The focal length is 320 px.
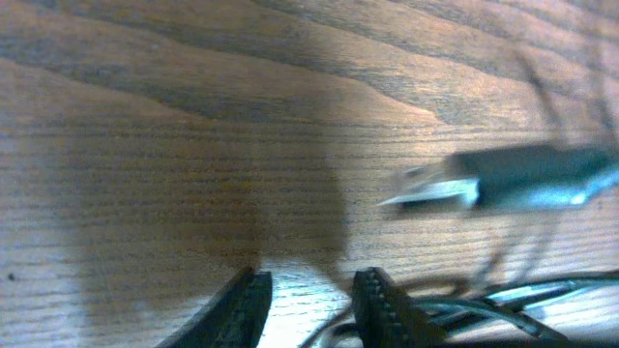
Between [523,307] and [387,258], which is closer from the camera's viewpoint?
[387,258]

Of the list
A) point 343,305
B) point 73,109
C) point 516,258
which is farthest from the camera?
point 516,258

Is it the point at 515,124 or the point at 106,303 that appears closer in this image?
the point at 106,303

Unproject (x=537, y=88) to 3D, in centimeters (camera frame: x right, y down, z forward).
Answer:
(9.5, -3.6, 13.0)

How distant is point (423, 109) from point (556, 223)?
89 mm

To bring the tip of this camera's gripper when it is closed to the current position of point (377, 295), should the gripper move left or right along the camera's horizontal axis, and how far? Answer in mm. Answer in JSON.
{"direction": "right", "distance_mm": 17}

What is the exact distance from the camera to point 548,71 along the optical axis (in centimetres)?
13.1

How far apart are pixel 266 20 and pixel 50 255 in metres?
0.090

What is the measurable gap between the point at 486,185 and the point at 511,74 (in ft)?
0.149

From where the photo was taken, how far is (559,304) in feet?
0.482

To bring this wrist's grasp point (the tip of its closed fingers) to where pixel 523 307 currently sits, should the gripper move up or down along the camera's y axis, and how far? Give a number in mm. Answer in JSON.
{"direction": "down", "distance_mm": 26}

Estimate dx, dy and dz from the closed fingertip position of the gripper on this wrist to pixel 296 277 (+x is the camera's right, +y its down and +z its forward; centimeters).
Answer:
(-0.4, 0.1, 1.1)

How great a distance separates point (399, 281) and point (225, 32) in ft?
0.345

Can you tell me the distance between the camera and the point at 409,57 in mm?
111

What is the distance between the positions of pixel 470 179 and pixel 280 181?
0.076m

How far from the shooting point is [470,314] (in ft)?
0.429

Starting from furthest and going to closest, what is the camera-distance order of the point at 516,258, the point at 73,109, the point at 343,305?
the point at 516,258 > the point at 343,305 > the point at 73,109

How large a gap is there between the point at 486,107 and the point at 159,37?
4.66 inches

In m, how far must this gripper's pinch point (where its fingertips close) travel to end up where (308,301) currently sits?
0.017

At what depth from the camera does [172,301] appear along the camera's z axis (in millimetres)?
95

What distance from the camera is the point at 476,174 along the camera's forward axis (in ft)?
0.408

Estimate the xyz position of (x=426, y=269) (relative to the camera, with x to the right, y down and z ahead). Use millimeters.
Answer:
(45, 37, 122)

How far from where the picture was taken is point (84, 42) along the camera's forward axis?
0.082 metres

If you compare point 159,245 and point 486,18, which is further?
point 486,18

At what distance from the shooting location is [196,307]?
0.098 meters

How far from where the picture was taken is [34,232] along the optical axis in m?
0.083

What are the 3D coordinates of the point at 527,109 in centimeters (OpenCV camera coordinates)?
(9.0, -2.7, 13.0)
